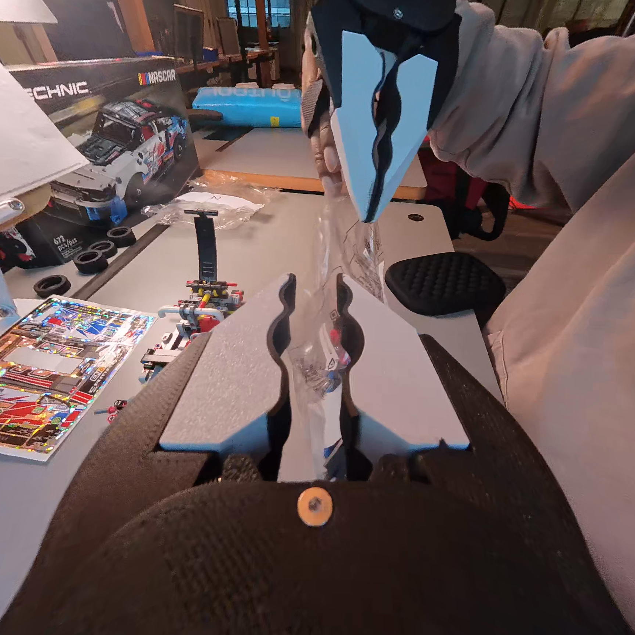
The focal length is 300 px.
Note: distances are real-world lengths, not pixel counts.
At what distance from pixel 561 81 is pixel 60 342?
646 millimetres

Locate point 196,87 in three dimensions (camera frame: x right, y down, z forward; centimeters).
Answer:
(-124.1, -236.0, 291.5)

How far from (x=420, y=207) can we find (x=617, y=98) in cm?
42.8

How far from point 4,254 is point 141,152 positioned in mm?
295

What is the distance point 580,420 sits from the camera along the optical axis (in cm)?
26.8

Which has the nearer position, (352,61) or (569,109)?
(352,61)

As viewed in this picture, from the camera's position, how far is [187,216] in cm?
58.4

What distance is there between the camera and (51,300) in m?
0.422

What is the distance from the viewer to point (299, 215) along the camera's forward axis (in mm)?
655

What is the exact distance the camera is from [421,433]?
0.067m

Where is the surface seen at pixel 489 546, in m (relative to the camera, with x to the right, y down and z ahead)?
(0.027, 0.035, 0.047)

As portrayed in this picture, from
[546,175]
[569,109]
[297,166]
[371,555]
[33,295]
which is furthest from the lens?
[297,166]

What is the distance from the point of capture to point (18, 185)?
1.043 feet

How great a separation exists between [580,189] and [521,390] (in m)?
0.248

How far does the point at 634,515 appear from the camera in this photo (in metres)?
0.224

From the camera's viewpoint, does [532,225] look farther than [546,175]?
Yes

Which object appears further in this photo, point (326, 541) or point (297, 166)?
point (297, 166)

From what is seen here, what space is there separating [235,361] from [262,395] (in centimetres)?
1.5

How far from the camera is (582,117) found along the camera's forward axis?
0.982 ft

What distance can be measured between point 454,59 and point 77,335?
488 millimetres

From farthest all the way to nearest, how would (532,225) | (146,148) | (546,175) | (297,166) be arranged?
(532,225)
(297,166)
(146,148)
(546,175)

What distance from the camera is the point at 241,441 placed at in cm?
6.7

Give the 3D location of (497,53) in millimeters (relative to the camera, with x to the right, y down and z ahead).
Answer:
(166, -245, 262)
